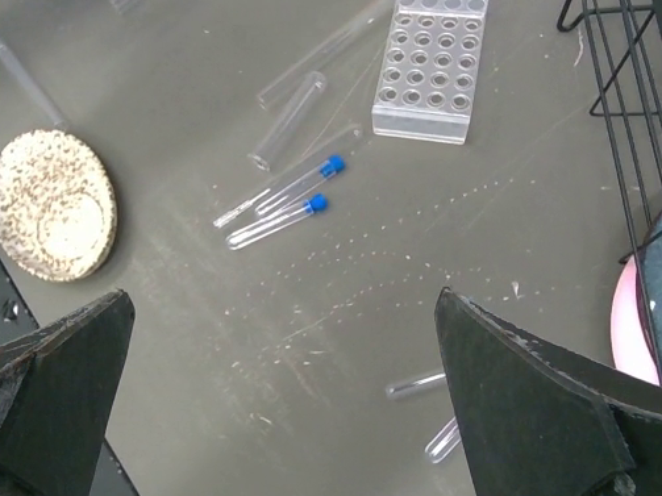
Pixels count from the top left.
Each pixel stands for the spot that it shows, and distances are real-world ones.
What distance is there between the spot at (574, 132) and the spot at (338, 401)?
28.1 centimeters
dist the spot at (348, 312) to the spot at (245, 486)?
14.5 centimeters
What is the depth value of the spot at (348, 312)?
39.8 centimeters
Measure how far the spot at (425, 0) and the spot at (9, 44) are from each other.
43.3 centimeters
